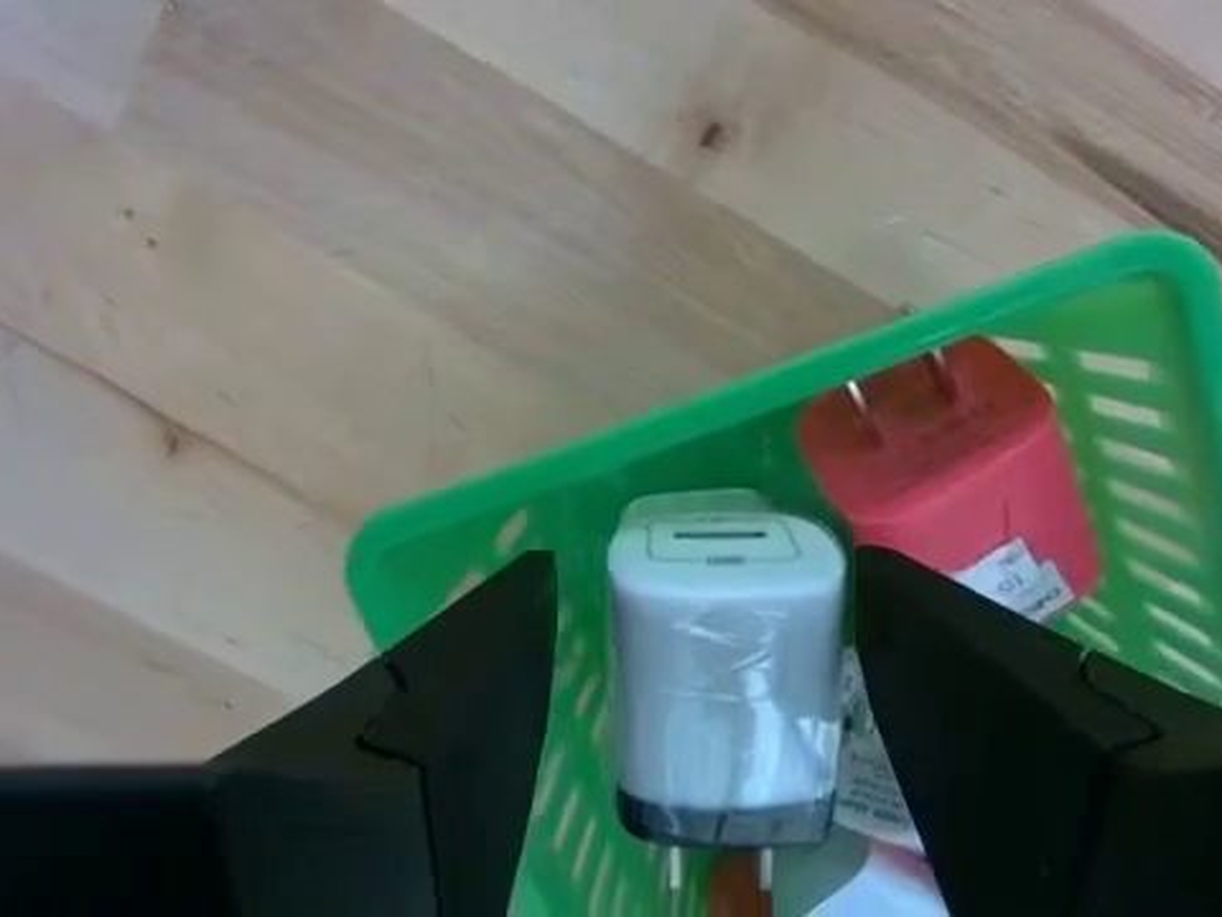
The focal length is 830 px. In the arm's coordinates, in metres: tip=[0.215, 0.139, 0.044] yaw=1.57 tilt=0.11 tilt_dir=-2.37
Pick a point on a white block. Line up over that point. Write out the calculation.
White block: pixel (724, 666)
Spot straight below the gripper: (724, 592)
Error right in the picture ≈ 0.000 m
Error up in the picture ≈ -0.002 m
Picture right, in the arm's axes = (cos(yaw), sin(yaw)) = (cos(1.57), sin(1.57)) = (0.001, 1.000)
Picture up, in the arm's axes = (-sin(yaw), cos(yaw)) = (-1.000, 0.001)
Move = error right * picture right + error up * picture up = 0.000 * (0.001, 1.000) + (-0.002) * (-1.000, 0.001) = (0.002, 0.000) m
Target = tip + move = (0.215, 0.139) + (0.002, 0.000) = (0.217, 0.139) m
Distance to move = sqrt(0.002^2 + 0.000^2) = 0.002 m
Lined up before moving (within 0.02 m)? 0.002 < 0.02, so yes
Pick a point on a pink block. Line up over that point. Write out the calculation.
Pink block: pixel (953, 472)
Spot straight below the gripper: (724, 592)
Error right in the picture ≈ 0.031 m
Error up in the picture ≈ 0.013 m
Picture right, in the arm's axes = (cos(yaw), sin(yaw)) = (cos(1.57), sin(1.57)) = (0.001, 1.000)
Picture up, in the arm's axes = (-sin(yaw), cos(yaw)) = (-1.000, 0.001)
Move = error right * picture right + error up * picture up = 0.031 * (0.001, 1.000) + 0.013 * (-1.000, 0.001) = (-0.013, 0.031) m
Target = tip + move = (0.215, 0.139) + (-0.013, 0.031) = (0.202, 0.170) m
Distance to move = sqrt((-0.013)^2 + 0.031^2) = 0.034 m
Lined up before moving (within 0.02 m)? 0.034 >= 0.02, so no
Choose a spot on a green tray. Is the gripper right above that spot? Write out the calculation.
Green tray: pixel (1159, 485)
Spot straight below the gripper: (724, 592)
Error right in the picture ≈ 0.060 m
Error up in the picture ≈ 0.012 m
Picture right, in the arm's axes = (cos(yaw), sin(yaw)) = (cos(1.57), sin(1.57)) = (0.001, 1.000)
Picture up, in the arm's axes = (-sin(yaw), cos(yaw)) = (-1.000, 0.001)
Move = error right * picture right + error up * picture up = 0.060 * (0.001, 1.000) + 0.012 * (-1.000, 0.001) = (-0.012, 0.060) m
Target = tip + move = (0.215, 0.139) + (-0.012, 0.060) = (0.203, 0.199) m
Distance to move = sqrt((-0.012)^2 + 0.060^2) = 0.061 m
Lined up (within 0.02 m)? 0.061 >= 0.02, so no
